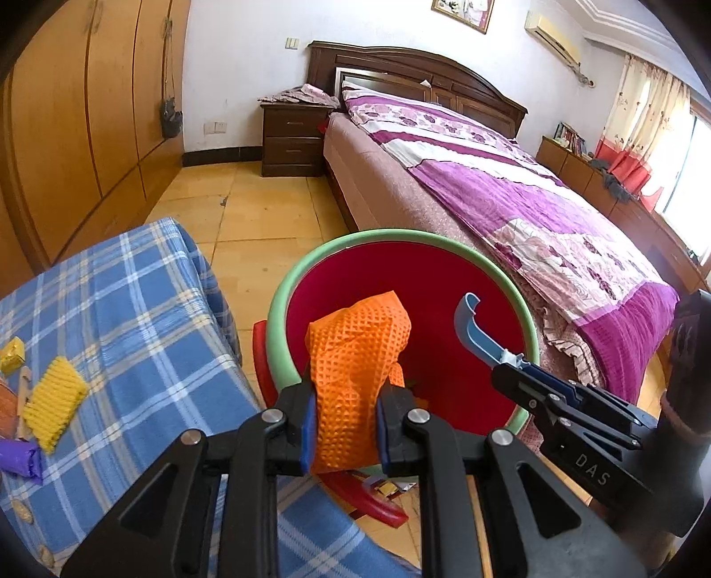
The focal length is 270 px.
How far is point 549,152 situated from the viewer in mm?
2105

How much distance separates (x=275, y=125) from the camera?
1415mm

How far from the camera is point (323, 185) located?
5.552 feet

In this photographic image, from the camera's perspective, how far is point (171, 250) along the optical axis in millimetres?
259

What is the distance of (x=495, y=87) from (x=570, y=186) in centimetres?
123.5

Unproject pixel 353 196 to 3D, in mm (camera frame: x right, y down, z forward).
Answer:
(6, -417, 1122)

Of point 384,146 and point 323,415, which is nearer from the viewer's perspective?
point 323,415

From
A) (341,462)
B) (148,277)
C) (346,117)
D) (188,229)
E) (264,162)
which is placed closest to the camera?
(341,462)

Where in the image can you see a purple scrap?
(17, 458)

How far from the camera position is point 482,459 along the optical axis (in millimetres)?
60

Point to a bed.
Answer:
[510,200]

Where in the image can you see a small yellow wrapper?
(11, 353)

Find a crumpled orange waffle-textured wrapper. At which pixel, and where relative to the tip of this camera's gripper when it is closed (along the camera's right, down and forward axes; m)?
[360, 351], offset (0.003, -0.013, -0.026)

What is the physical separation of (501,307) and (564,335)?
0.746 feet

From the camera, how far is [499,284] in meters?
0.260

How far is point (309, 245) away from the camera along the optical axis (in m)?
1.212

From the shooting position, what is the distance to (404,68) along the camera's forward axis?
4.938 ft

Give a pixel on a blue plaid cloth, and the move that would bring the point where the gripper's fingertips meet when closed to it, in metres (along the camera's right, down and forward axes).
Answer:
(133, 311), offset (-0.205, -0.018, 0.064)

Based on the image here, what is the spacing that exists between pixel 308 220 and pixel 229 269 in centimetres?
50.8

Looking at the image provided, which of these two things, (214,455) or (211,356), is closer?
(214,455)

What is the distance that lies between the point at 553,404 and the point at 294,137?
182.0 cm

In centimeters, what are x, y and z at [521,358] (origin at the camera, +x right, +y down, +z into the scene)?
(12.3, 4.6, 16.6)
